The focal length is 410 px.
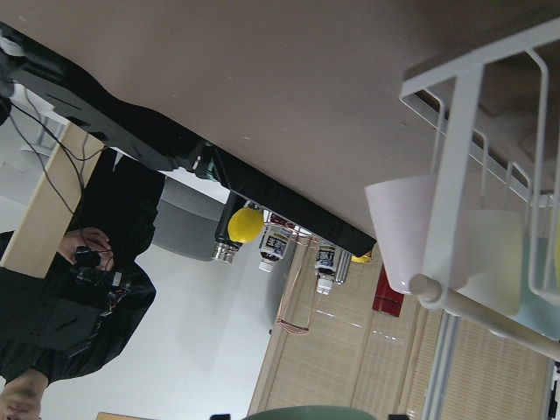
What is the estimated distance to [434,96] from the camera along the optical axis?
1.086 feet

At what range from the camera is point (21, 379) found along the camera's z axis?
4.546 feet

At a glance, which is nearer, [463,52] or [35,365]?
[463,52]

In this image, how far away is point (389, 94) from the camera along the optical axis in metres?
0.356

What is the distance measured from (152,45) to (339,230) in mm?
477

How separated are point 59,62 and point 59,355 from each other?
1.290 meters

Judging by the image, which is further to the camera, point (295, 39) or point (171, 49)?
point (171, 49)

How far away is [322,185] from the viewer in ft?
2.047

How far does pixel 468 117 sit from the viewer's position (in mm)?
265

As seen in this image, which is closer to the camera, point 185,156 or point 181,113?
point 181,113

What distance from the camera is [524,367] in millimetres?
1309

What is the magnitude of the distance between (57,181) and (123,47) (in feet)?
2.315

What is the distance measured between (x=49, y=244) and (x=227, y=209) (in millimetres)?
457

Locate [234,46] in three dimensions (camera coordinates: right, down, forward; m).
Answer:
(-0.041, -0.147, 0.361)

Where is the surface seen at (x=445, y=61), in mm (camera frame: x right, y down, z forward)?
(122, -111, 299)

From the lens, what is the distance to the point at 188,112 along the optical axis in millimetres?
522

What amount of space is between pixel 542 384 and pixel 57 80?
1.509m

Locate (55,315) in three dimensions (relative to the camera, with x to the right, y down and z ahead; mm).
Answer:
(-557, 255, 1007)

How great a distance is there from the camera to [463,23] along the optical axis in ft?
0.860

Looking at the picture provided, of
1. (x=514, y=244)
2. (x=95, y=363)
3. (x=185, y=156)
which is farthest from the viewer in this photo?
(x=95, y=363)

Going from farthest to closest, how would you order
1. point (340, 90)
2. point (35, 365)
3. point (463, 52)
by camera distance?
1. point (35, 365)
2. point (340, 90)
3. point (463, 52)

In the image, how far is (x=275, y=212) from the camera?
0.674 meters

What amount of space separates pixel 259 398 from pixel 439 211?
6.321ft
